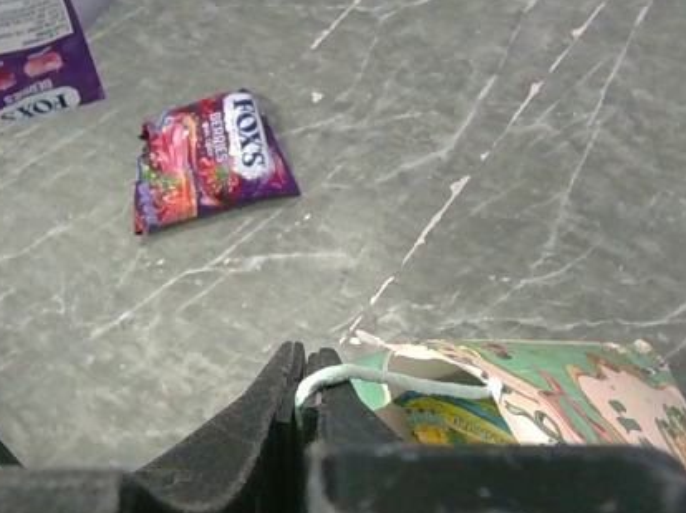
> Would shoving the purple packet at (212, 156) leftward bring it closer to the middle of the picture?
no
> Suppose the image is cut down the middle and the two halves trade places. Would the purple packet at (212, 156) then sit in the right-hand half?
yes
